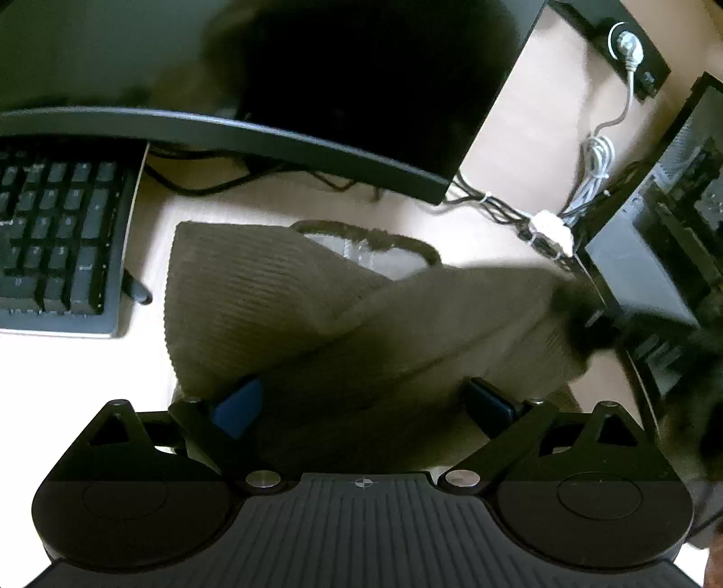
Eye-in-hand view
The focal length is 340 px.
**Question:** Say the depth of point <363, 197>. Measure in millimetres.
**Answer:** 317 mm

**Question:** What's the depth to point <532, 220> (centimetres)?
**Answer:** 41.9 cm

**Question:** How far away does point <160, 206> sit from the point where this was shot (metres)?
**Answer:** 0.211 m

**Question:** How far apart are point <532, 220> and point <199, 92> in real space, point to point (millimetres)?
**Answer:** 429 mm

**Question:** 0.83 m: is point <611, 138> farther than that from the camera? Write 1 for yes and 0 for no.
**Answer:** 0

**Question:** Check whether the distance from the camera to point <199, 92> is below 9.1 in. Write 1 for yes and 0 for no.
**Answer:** 1

